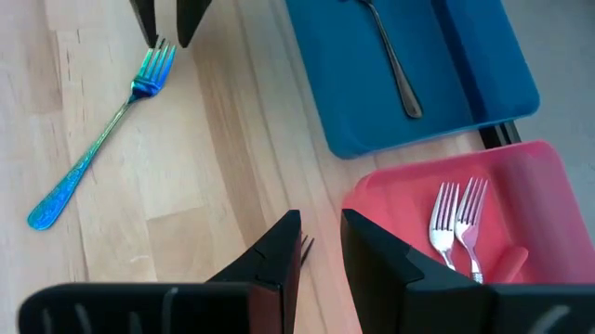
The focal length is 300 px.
[request] If the red tray at (534, 250) were slid straight up to the top edge of the photo, would it still be in the left half?
(A) no
(B) yes
[reply] A
[request] Stitching this image onto the left end of a panorama, would the red tray at (534, 250) sit nearer the stitch line than the far edge?
(A) yes
(B) no
[reply] A
